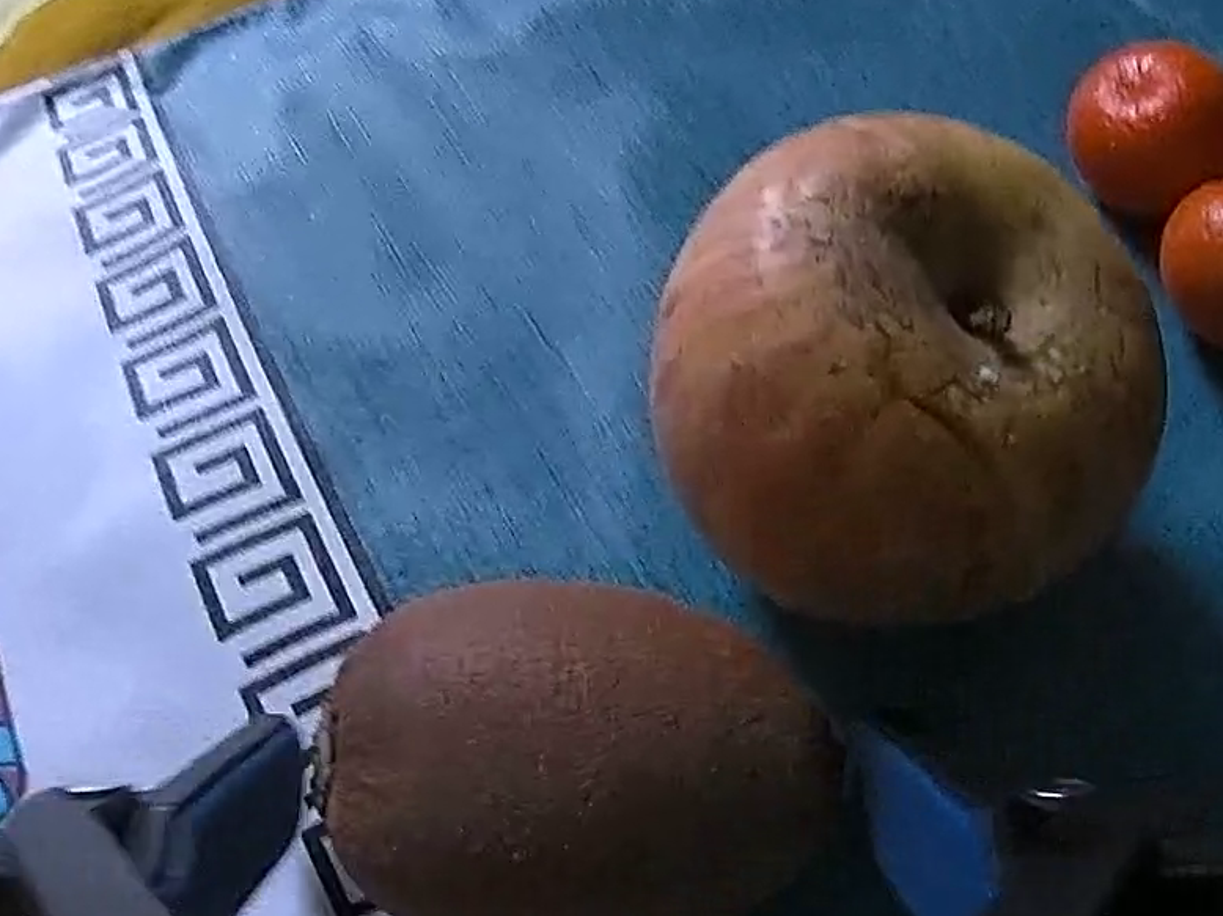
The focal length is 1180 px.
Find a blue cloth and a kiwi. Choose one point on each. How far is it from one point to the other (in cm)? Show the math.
Blue cloth: pixel (442, 167), depth ≈ 23.9 cm
Kiwi: pixel (576, 764), depth ≈ 12.4 cm
Difference in the image plane ≈ 9.9 cm
Depth difference = 23.9 − 12.4 = 11.5 cm
Total distance = √(difference in the image plane² + depth difference²) = √(9.9² + 11.5²) = 15.2 cm
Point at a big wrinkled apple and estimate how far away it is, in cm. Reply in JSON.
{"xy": [909, 371], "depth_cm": 13.0}
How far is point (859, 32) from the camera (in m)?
0.259
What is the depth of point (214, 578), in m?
0.187
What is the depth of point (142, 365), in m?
0.214
